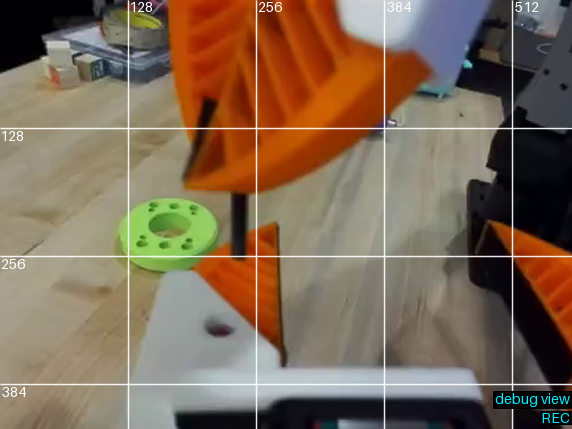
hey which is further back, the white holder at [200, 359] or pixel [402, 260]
Pixel [402, 260].

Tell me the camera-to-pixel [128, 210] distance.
437 millimetres.

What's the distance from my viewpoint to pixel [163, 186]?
478 millimetres.

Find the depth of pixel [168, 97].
664 millimetres.

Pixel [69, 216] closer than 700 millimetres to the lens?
Yep.

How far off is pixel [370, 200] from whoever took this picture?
512 millimetres.

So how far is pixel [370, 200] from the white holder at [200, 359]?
418 millimetres.

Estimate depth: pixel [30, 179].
455 millimetres.

